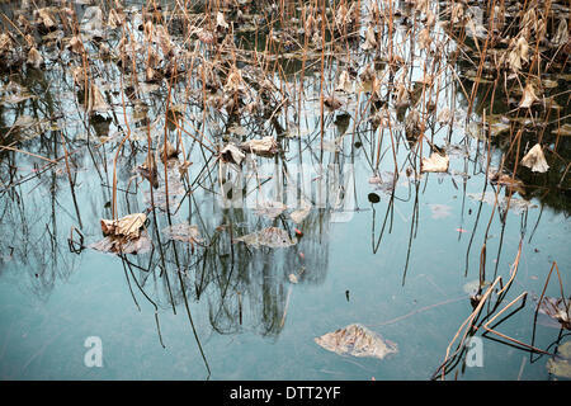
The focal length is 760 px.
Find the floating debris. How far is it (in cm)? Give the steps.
Position in the image: (357, 343)
Edges: (316, 338), (397, 347)
Size in pixels = sqrt((397 - 316)^2 + (347 - 338)^2) = 81 px
Actual size: about 32.0 cm
Distance = focal length * actual size / size in pixels = 760 * 32.0 / 81 = 300.2 cm
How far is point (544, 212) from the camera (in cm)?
363.2
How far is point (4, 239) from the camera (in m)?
3.598
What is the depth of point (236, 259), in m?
3.403
